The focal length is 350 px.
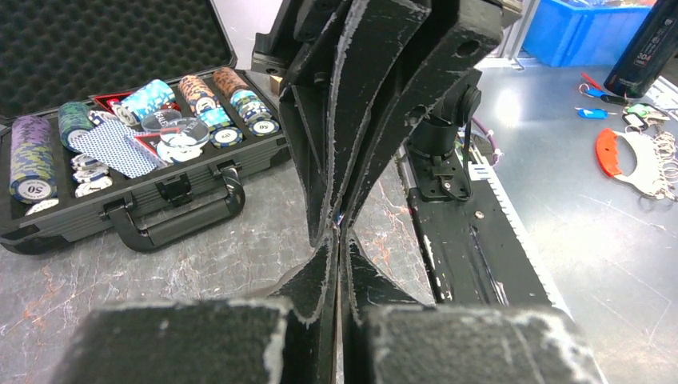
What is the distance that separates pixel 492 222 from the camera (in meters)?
0.425

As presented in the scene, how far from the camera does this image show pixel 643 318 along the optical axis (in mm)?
349

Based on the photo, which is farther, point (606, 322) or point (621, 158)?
point (621, 158)

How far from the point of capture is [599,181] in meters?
0.483

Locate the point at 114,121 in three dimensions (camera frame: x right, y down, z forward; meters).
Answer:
(-0.287, -0.090, 0.429)

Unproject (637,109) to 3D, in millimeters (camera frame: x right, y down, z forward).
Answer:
(513, -147, 599)

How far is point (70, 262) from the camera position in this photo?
0.371 metres

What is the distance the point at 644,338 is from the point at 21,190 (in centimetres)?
65.1

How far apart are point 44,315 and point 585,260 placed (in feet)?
1.880

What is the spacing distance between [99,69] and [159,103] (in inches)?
5.16

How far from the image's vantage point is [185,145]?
417mm

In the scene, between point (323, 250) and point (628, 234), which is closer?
point (323, 250)

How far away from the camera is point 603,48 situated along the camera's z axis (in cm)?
68.3

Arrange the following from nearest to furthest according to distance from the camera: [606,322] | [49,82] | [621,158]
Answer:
1. [606,322]
2. [49,82]
3. [621,158]

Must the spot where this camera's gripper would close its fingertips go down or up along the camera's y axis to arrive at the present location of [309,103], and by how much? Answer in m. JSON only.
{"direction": "up", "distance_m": 0.060}

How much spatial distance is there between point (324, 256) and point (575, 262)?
39.3cm

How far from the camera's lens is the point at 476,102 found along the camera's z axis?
404mm

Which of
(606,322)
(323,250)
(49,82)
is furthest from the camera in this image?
(49,82)

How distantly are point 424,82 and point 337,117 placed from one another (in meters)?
0.034

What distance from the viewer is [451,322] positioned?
0.107 ft

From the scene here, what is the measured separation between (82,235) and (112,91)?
24.8 centimetres

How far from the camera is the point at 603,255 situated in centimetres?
39.9

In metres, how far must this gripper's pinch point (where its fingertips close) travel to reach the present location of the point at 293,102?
0.073

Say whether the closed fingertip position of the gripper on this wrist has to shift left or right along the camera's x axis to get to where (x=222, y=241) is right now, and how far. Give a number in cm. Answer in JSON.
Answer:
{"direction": "left", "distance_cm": 13.8}

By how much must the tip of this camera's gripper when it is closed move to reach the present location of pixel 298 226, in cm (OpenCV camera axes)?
(-5.3, 2.2, 26.5)

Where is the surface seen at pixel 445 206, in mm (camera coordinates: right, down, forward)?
(129, 17, 441)
